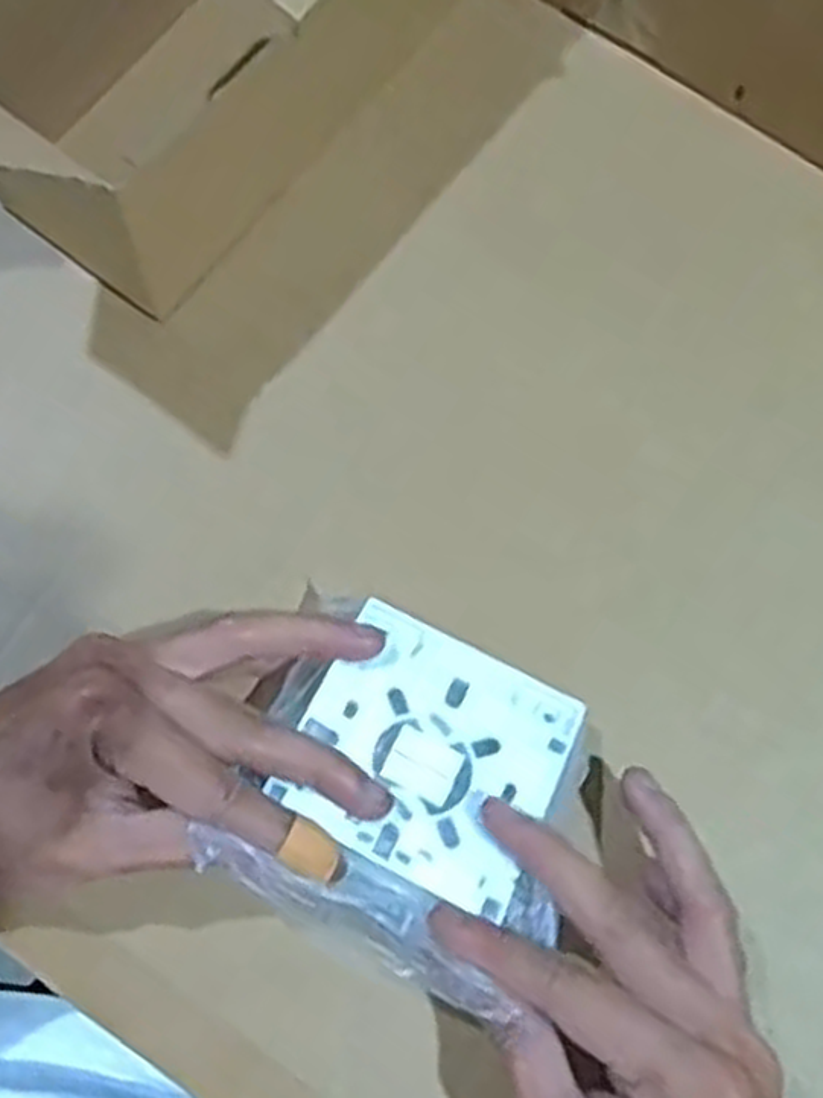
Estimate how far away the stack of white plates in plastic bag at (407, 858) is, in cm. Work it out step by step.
Edges: (191, 843), (518, 1009)
Physical size ≈ 12.5 cm
Apparent size = √((518 − 191)² + (1009 − 843)²) = 367 px
Focal length ≈ 1120 px
Distance from the camera = focal length × physical size / apparent size = 1120 × 12.5 / 367 = 38.1 cm
